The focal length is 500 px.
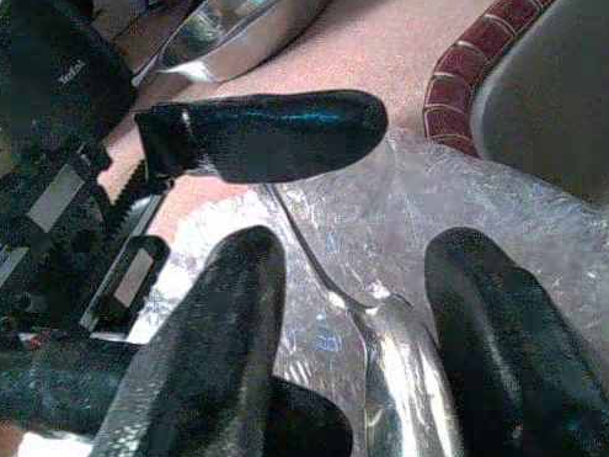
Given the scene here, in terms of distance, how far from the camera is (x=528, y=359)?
0.061 meters

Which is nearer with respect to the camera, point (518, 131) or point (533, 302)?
point (533, 302)

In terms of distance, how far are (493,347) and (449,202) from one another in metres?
0.061

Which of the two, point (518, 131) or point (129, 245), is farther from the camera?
point (518, 131)

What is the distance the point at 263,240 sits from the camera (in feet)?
0.326

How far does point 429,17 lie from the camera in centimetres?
24.9

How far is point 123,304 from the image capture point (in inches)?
5.90

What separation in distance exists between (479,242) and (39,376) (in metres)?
0.092

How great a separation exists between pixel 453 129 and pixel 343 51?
115 millimetres

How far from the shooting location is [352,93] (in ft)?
0.431

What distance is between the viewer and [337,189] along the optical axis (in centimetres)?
15.0

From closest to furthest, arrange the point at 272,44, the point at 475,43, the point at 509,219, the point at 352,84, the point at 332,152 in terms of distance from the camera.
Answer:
the point at 509,219, the point at 332,152, the point at 475,43, the point at 352,84, the point at 272,44

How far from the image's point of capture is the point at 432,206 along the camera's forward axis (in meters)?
0.125

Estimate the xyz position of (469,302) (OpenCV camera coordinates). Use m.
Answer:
(0.026, 0.012, 0.077)

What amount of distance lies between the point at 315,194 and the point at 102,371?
0.083m

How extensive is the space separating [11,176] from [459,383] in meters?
0.116

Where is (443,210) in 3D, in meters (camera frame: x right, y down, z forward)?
(0.035, -0.005, 0.122)

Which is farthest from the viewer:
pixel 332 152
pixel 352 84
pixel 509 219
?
pixel 352 84

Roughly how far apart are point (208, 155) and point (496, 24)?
0.490ft

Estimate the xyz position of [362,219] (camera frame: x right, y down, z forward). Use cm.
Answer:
(1.6, -0.2, 13.8)

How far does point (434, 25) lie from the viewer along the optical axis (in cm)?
24.0

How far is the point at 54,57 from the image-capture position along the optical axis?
407 mm

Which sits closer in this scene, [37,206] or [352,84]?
[37,206]
